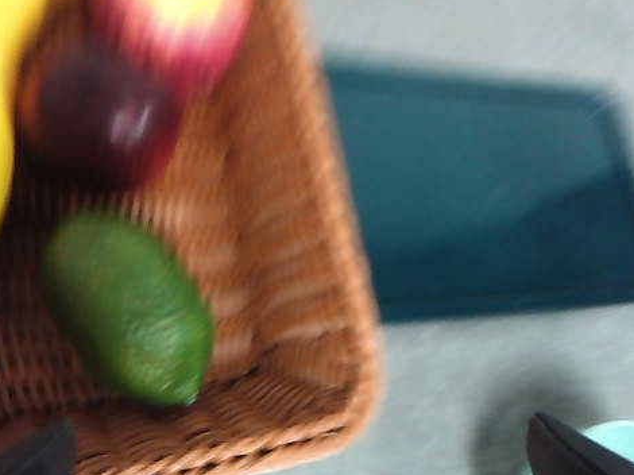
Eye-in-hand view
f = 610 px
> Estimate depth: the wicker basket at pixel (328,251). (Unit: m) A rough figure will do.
0.27 m
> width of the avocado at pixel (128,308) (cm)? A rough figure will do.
5 cm
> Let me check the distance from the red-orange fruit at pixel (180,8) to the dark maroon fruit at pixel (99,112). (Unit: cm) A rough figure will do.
6 cm
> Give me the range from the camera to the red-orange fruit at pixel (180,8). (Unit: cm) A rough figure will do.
26 cm
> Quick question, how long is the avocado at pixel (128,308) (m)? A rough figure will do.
0.09 m
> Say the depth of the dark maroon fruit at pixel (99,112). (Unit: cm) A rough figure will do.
24 cm
